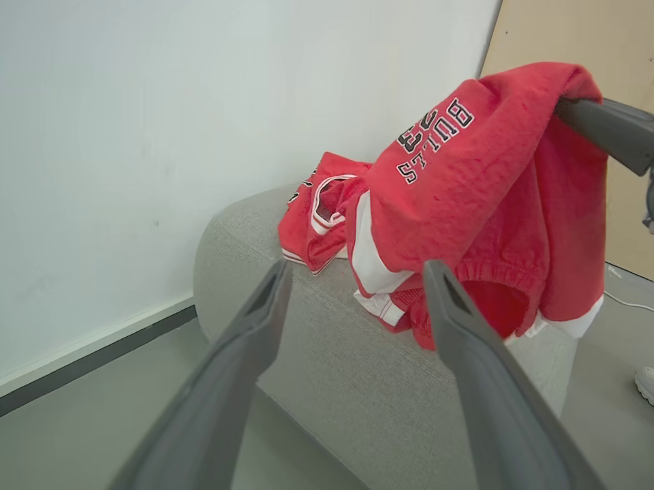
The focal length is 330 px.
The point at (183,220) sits sixty-four centimetres from the camera.
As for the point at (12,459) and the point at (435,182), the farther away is the point at (12,459).
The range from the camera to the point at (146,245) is sixty-one centimetres.
